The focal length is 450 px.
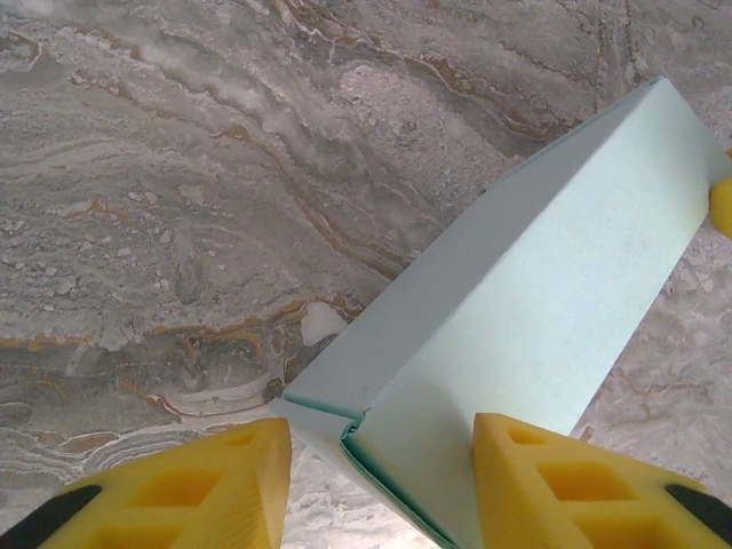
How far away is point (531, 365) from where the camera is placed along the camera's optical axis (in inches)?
4.16

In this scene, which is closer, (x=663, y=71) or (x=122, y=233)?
(x=122, y=233)

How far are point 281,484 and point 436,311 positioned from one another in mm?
52

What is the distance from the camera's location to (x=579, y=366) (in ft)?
0.363

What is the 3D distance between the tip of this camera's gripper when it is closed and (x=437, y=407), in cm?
1.5

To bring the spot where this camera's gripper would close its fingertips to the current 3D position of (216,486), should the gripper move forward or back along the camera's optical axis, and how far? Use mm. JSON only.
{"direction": "back", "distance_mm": 29}

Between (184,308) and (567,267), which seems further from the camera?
(184,308)

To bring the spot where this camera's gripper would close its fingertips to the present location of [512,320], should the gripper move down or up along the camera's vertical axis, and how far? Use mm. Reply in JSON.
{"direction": "up", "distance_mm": 24}

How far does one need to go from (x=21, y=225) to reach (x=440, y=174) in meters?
0.180

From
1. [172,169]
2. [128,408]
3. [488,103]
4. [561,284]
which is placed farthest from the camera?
[488,103]

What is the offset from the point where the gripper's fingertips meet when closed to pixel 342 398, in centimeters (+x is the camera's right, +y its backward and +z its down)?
(-0.8, -1.6, -0.5)

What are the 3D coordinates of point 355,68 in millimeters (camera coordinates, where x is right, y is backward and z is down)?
(-8, -223, -103)

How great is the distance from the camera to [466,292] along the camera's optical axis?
0.352 feet

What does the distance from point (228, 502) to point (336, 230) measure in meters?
0.152

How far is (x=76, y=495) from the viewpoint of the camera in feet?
0.203

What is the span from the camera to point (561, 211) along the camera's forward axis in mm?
117

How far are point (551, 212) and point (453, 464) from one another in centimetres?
6.7

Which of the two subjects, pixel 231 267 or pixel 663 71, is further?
pixel 663 71

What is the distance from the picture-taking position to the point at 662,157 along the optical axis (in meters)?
0.134

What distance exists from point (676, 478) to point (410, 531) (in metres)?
0.151

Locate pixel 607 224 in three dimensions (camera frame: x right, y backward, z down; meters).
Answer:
(0.065, -0.122, -0.014)

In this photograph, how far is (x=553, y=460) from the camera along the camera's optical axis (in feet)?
0.230

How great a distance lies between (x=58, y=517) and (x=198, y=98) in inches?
6.92

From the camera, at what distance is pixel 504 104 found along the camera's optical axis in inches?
10.01

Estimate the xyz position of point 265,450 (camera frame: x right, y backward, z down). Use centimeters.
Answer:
(-1.8, -7.6, 3.0)

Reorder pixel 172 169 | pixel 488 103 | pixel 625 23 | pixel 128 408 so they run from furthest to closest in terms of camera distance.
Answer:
pixel 625 23
pixel 488 103
pixel 172 169
pixel 128 408

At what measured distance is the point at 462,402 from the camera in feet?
0.319
